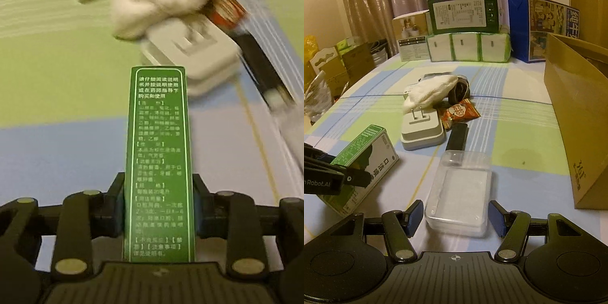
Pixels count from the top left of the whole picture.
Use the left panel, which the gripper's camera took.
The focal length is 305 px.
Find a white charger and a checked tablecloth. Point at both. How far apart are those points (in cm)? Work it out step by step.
White charger: at (192, 56), depth ~ 21.7 cm
Checked tablecloth: at (6, 76), depth ~ 23.0 cm
Difference across the image ~ 15.2 cm
Depth difference = 23.0 - 21.7 = 1.3 cm
Straight-line distance = sqrt(difference across the image**2 + depth difference**2) = sqrt(15.2**2 + 1.3**2) = 15.3 cm
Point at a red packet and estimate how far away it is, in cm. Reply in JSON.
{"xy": [224, 5], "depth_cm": 26.5}
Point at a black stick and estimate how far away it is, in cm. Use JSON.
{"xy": [261, 64], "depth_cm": 24.7}
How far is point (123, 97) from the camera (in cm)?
22.9
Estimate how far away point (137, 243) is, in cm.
11.6
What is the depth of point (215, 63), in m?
0.22
